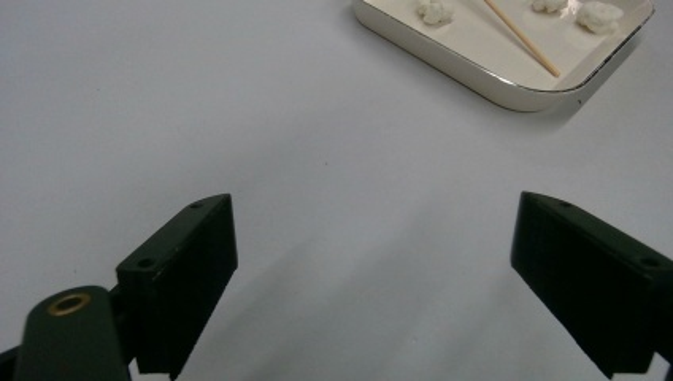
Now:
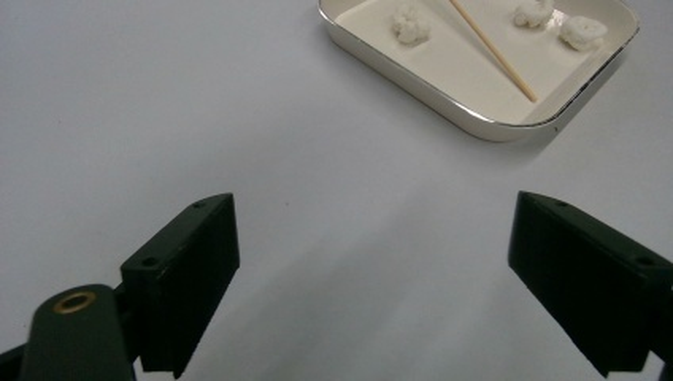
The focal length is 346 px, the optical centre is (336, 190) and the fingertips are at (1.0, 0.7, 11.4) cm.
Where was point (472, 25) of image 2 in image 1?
[494, 9]
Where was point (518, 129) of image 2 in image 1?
[546, 95]
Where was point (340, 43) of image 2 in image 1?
[367, 24]
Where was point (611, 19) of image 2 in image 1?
[625, 4]
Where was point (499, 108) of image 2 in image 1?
[525, 79]
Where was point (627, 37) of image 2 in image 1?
[643, 18]
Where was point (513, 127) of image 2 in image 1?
[541, 93]
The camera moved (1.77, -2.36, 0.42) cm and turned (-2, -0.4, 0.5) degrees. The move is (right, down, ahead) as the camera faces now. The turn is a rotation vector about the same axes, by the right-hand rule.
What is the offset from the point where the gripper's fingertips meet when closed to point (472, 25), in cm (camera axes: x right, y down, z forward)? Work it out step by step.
In image 1: (494, 9)
Lens distortion: small
Corrected for the turn = (494, 9) rotated by (2, 0.4, -0.5) degrees = (498, -9)
Shift in y = -9 - 25 = -34 px
Pixels from centre = -9 - 190 = -199 px
Depth = (focal length × move down - pixels from centre × move ahead) / shift = (346 × (-2.36) - (-199) × 0.42) / (-34) = (-816.56 - (-83.58)) / (-34) = -732.98 / (-34) = 21.6 cm
Right of the camera = (x - centre x) × depth / focal length = (472 - 336) × 21.6 / 346 = 8.5 cm
Down from the camera = (y - centre y) × depth / focal length = (25 - 190) × 21.6 / 346 = -10.3 cm
From the fingertips = (right, down, depth) - fingertips = (8.5, -10.3, 21.6) - (1.0, 0.7, 11.4) = (7.5, -11.0, 10.2) cm
If I closed now, would that point be between the fingertips? no
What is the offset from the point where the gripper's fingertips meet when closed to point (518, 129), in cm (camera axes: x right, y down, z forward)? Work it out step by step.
In image 1: (546, 95)
Lens distortion: small
Corrected for the turn = (546, 95) rotated by (2, 0.4, -0.5) degrees = (551, 80)
Shift in y = 80 - 129 = -49 px
Pixels from centre = 80 - 190 = -110 px
Depth = (focal length × move down - pixels from centre × move ahead) / shift = (346 × (-2.36) - (-110) × 0.42) / (-49) = (-816.56 - (-46.2)) / (-49) = -770.36 / (-49) = 15.7 cm
Right of the camera = (x - centre x) × depth / focal length = (518 - 336) × 15.7 / 346 = 8.3 cm
Down from the camera = (y - centre y) × depth / focal length = (129 - 190) × 15.7 / 346 = -2.8 cm
From the fingertips = (right, down, depth) - fingertips = (8.3, -2.8, 15.7) - (1.0, 0.7, 11.4) = (7.3, -3.5, 4.3) cm
If I closed now, would that point be between the fingertips? no
